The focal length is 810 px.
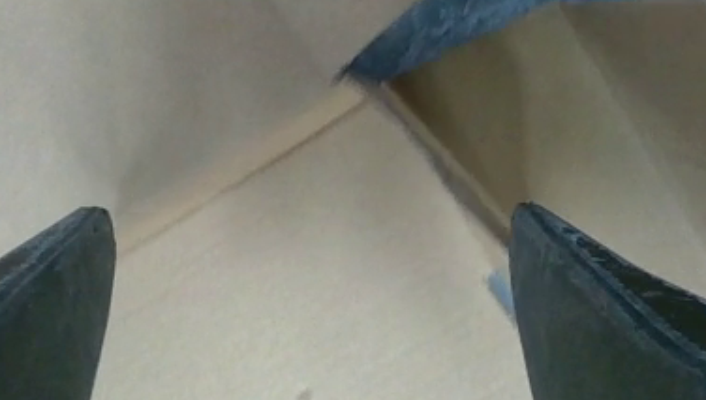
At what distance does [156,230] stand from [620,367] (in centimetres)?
15.4

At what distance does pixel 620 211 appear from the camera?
224 mm

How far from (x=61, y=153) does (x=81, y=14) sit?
0.039 m

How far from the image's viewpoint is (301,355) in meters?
0.237

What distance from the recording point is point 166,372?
238 millimetres

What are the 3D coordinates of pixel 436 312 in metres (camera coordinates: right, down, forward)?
(0.023, 0.031, 0.233)

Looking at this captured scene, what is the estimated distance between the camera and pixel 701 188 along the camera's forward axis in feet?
0.728

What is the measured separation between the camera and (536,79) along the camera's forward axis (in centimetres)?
21.3

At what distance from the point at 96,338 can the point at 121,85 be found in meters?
0.094

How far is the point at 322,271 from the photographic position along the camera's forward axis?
0.229m

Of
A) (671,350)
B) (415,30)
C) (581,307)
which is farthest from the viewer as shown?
(415,30)

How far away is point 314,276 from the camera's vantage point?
0.230 metres

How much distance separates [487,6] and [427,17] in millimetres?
16

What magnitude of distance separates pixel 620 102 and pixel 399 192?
63 millimetres

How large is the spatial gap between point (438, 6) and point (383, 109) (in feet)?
0.100

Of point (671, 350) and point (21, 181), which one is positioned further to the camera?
point (21, 181)

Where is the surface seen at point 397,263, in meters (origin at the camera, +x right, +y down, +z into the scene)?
(0.012, 0.017, 0.228)

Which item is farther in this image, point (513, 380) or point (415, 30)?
point (513, 380)

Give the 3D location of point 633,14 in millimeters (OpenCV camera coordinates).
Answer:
(72, -48, 207)

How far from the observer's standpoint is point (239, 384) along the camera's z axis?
0.239 meters

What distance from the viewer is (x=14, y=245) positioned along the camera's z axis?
0.745 feet

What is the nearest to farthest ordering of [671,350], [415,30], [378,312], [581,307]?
[671,350] < [581,307] < [415,30] < [378,312]
